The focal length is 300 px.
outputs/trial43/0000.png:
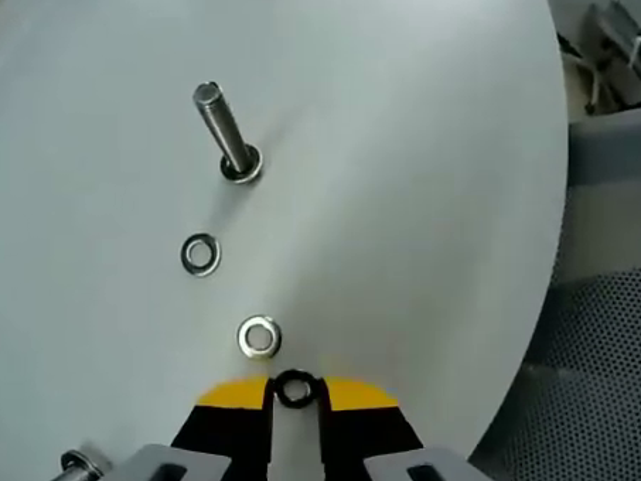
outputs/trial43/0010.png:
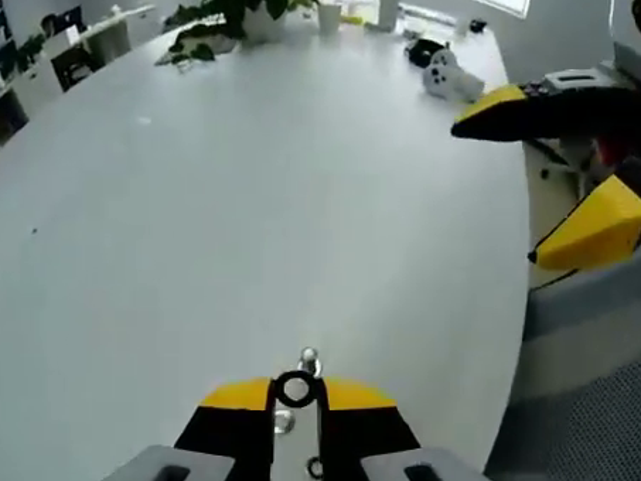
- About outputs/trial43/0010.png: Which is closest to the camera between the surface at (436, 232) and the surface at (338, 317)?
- the surface at (338, 317)
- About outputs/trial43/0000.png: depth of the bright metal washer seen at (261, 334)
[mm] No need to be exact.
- about 126 millimetres
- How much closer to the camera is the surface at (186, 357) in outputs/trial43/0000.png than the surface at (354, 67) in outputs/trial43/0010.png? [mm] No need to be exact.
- 426 millimetres
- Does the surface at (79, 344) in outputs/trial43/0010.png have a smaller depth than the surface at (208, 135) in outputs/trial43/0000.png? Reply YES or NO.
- NO
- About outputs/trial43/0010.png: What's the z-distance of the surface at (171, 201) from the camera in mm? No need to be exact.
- about 317 millimetres
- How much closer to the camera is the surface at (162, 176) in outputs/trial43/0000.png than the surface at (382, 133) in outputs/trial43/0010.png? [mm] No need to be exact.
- 264 millimetres
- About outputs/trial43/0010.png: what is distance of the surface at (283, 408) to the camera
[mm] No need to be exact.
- about 201 millimetres
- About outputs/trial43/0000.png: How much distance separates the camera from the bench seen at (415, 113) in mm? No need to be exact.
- about 148 millimetres
